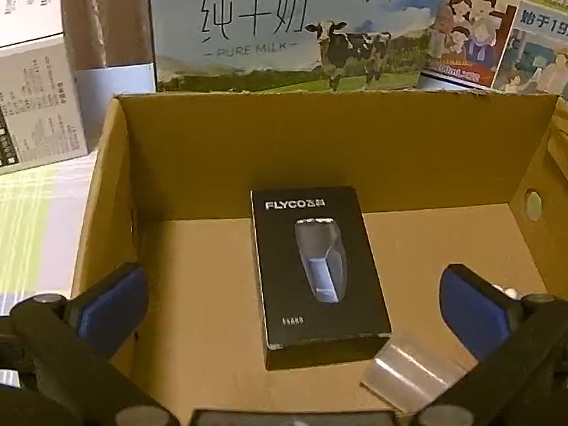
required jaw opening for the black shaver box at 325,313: 3.1 in
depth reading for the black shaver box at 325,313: 12.3 in
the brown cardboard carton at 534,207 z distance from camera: 15.9 in
